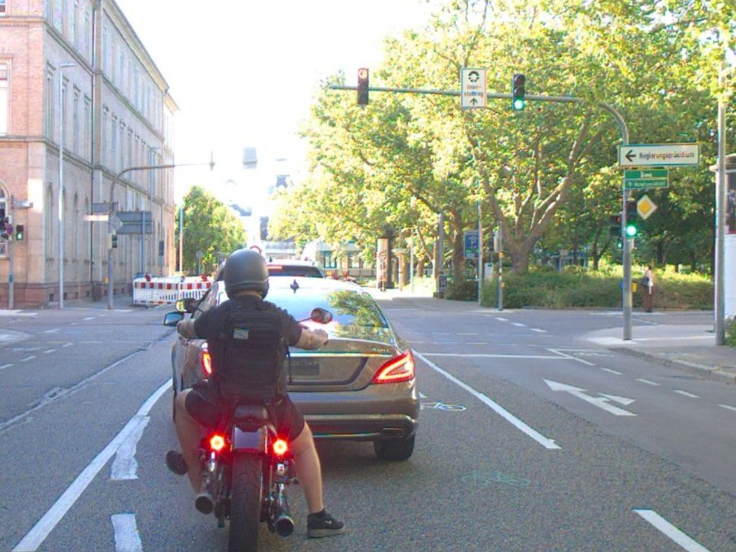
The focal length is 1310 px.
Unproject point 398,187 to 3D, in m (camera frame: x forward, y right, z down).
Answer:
(72.66, 1.63, -4.68)

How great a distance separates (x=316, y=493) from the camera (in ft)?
24.9

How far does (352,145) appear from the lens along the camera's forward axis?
78.1 metres

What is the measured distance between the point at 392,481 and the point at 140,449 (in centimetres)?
281

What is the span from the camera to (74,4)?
54388mm

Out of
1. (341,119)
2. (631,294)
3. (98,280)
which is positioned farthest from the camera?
(341,119)

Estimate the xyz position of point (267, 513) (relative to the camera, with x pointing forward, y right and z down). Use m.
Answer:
(7.00, -0.53, 1.21)

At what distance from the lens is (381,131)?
70.2 m

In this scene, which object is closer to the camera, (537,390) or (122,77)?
(537,390)

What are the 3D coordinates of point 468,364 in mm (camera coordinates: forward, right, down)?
(22045, 1676, 1414)

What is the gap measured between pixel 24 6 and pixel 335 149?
101 ft

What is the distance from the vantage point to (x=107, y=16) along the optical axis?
6231cm

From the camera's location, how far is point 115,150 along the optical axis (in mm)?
65905

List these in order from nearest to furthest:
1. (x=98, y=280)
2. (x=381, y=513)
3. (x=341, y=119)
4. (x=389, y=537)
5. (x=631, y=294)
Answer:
1. (x=389, y=537)
2. (x=381, y=513)
3. (x=631, y=294)
4. (x=98, y=280)
5. (x=341, y=119)

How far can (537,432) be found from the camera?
41.6ft

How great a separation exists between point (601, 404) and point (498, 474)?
581cm

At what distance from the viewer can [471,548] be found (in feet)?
24.2

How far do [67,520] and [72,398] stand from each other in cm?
790

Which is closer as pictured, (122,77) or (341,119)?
(122,77)

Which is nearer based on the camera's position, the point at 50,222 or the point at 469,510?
the point at 469,510

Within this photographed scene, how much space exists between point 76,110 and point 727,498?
4986cm

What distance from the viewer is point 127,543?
7267 millimetres

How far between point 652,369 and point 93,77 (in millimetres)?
42303
